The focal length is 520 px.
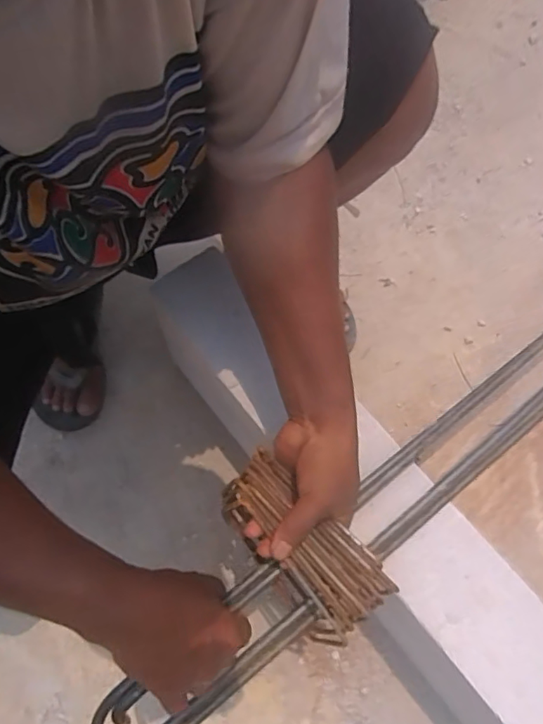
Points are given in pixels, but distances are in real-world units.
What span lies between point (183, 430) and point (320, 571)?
1.229ft

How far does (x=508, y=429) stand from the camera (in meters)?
0.543

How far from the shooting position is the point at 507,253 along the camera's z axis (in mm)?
927

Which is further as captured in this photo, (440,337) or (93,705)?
(440,337)

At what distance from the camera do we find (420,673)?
24.63 inches

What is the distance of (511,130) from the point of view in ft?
3.478

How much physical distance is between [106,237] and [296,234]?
142 millimetres

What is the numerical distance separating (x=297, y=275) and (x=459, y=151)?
31.31 inches

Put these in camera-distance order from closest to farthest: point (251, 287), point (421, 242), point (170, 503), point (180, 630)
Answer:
point (180, 630), point (251, 287), point (170, 503), point (421, 242)

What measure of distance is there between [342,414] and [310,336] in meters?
0.071

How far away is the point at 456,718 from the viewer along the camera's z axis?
1.971 feet

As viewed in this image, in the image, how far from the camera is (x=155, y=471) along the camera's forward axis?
0.747m

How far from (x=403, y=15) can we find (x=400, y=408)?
20.64 inches

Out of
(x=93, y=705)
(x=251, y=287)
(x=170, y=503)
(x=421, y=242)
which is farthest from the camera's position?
(x=421, y=242)

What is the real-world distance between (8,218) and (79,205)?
0.078m

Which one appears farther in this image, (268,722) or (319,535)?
(268,722)

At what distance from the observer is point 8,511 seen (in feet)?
1.137

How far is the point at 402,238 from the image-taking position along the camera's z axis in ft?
3.087

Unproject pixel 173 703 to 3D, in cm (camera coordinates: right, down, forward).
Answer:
(-7.8, 27.1, 40.7)

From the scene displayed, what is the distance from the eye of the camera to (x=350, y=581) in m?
0.434

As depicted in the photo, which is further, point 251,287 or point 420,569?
point 420,569

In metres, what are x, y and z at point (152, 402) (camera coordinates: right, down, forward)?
(-0.178, 0.061, 0.774)

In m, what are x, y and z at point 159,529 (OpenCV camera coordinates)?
(-0.155, 0.232, 0.716)
